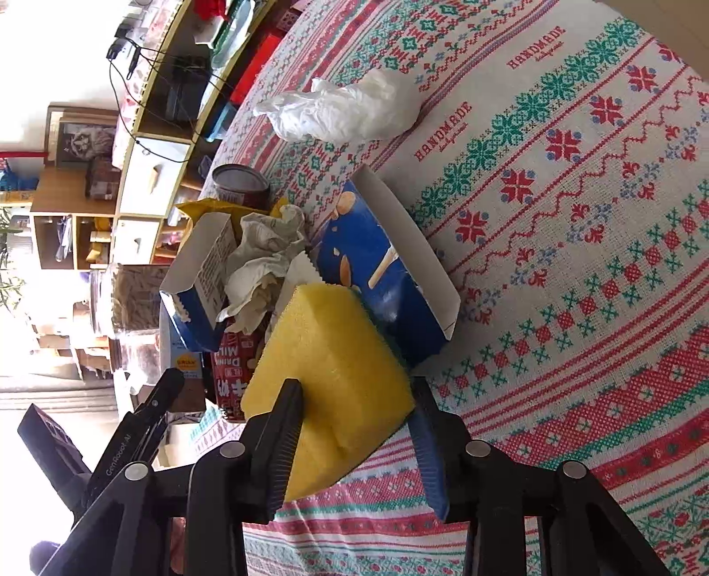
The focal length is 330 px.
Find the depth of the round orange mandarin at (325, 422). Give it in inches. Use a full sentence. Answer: I can't answer that: there isn't a round orange mandarin in the photo.
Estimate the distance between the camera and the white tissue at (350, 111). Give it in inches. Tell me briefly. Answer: That's 6 inches.
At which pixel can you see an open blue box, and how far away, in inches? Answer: (381, 266), 6 inches
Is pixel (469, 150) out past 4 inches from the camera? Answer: Yes
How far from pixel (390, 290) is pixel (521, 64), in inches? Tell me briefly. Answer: Around 5 inches.
